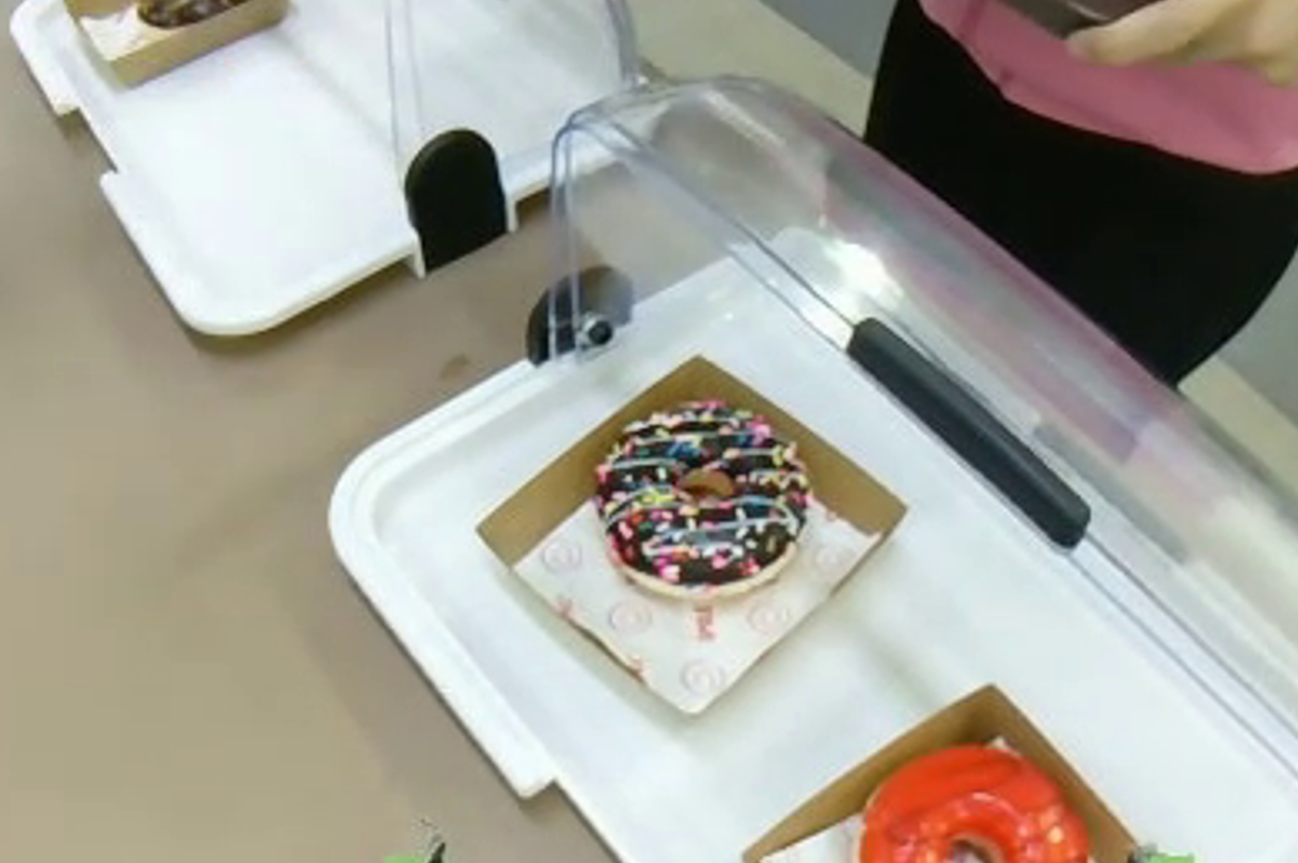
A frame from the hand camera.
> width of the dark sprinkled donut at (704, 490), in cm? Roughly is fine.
approx. 9 cm
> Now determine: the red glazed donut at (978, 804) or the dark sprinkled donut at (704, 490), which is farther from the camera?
the dark sprinkled donut
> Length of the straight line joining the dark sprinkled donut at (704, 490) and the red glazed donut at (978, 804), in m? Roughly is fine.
approx. 0.18 m
